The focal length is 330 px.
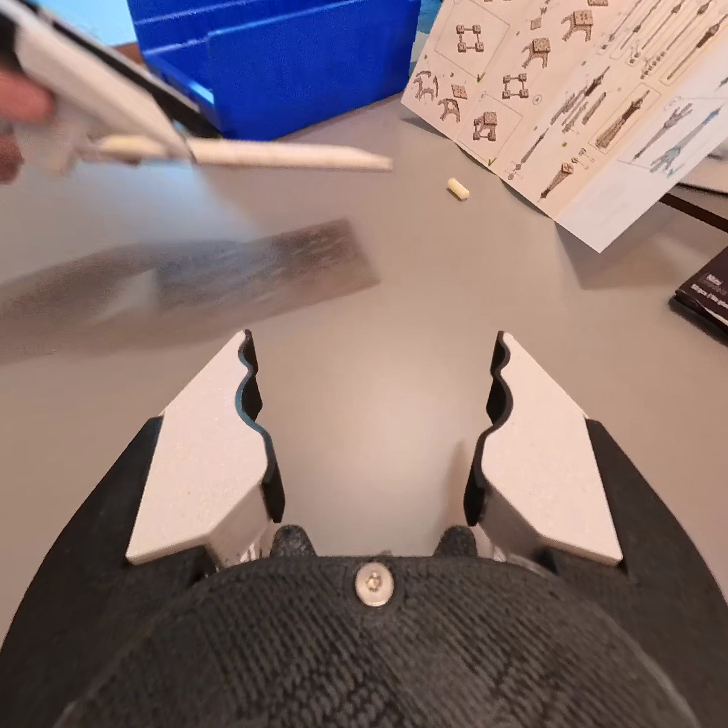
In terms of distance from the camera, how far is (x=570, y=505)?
64mm

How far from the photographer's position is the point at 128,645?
0.149ft

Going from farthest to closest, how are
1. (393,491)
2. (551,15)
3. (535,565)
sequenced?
(551,15), (393,491), (535,565)

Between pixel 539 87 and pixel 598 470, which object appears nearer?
pixel 598 470

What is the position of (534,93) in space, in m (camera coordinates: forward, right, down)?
(0.306, 0.166, -0.263)

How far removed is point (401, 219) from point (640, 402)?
238 millimetres

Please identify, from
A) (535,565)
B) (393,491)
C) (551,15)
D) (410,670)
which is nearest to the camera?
(410,670)

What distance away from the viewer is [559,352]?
0.741ft

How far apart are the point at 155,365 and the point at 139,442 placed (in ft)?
0.579

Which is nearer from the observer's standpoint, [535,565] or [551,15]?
[535,565]

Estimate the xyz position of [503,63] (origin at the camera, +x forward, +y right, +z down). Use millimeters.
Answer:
(328, 145, -313)

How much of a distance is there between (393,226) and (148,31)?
415 mm

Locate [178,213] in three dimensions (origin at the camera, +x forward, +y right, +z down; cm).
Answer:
(32.1, -18.1, -14.7)

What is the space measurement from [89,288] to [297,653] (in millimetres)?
328

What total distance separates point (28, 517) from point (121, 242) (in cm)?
22.8

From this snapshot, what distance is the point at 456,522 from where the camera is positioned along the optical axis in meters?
0.173

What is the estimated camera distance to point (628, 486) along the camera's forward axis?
68 mm

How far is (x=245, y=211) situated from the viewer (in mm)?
321

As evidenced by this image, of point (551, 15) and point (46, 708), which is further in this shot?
point (551, 15)

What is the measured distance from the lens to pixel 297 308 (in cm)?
25.4

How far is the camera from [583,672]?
42 millimetres

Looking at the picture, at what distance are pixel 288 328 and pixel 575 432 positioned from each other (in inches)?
7.93

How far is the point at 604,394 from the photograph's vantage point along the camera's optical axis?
208 millimetres
